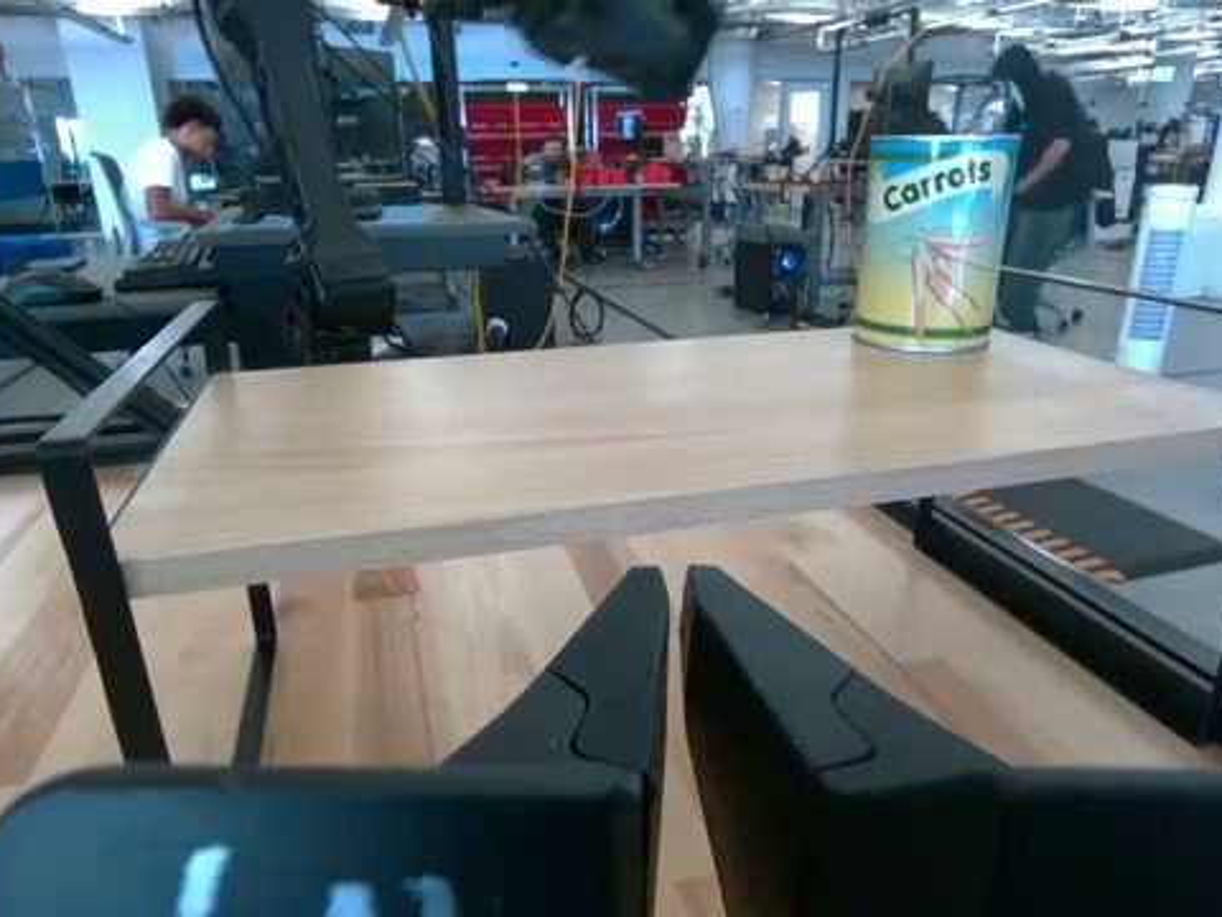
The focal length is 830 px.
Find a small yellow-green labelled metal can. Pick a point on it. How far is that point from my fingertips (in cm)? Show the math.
Where the fingertips would meet: pixel (669, 604), depth ~ 10.9 cm
Small yellow-green labelled metal can: pixel (938, 177), depth ~ 38.7 cm
Ahead = object depth - fingertip depth = 38.7 - 10.9 = 27.8 cm
Right of the fingertips ~ 15.4 cm
Down from the fingertips ~ -15.4 cm
Straight-line distance = sqrt(ahead**2 + right**2 + down**2) = sqrt(27.8**2 + 15.4**2 + (-15.4)**2) = 35.3 cm
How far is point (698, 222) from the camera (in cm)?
395.6
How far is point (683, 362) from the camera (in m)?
0.400
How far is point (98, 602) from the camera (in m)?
0.213
